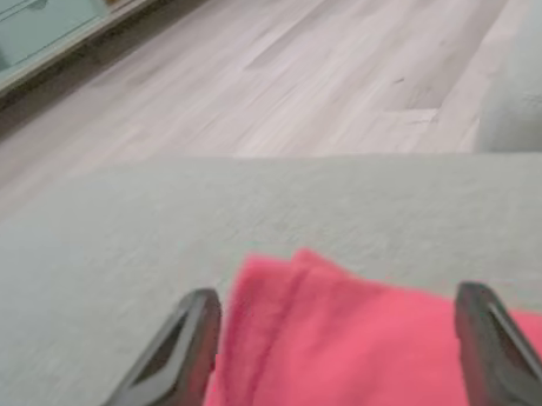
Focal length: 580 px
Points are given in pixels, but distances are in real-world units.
| Euclidean the spot at (37, 345)–the spot at (190, 121) | 4.3 ft |
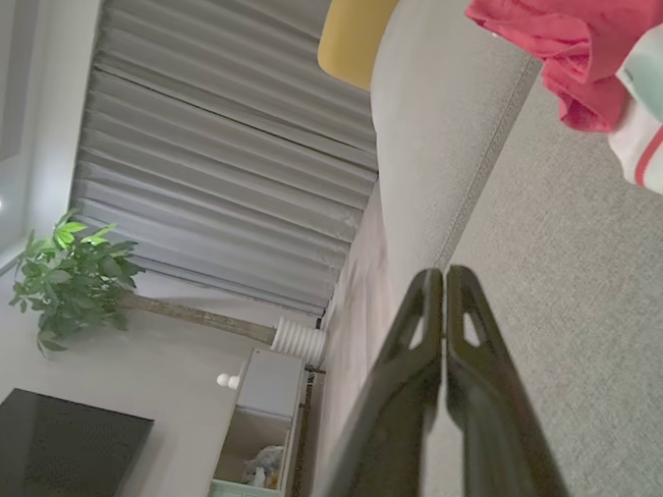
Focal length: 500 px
| Euclidean the spot at (261, 225)–the spot at (115, 207) | 3.4 ft |
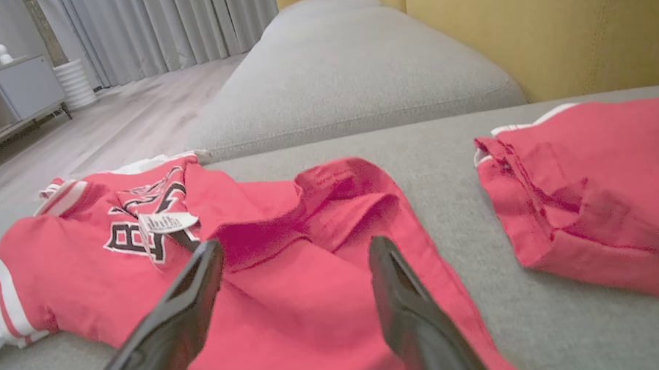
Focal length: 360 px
| Euclidean the spot at (64, 165)–the spot at (129, 231) | 6.2 ft |
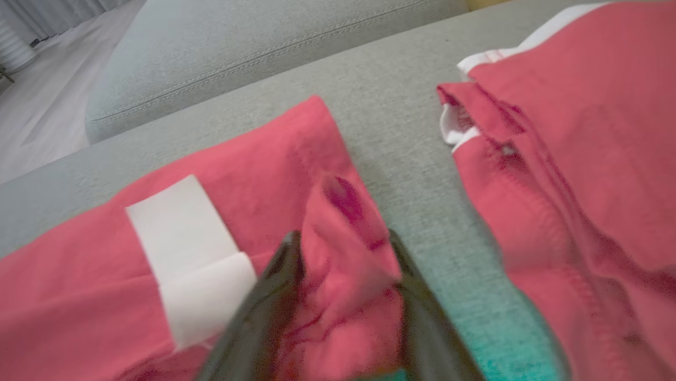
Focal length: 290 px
| Euclidean the spot at (179, 47)–the spot at (340, 4) | 0.7 ft |
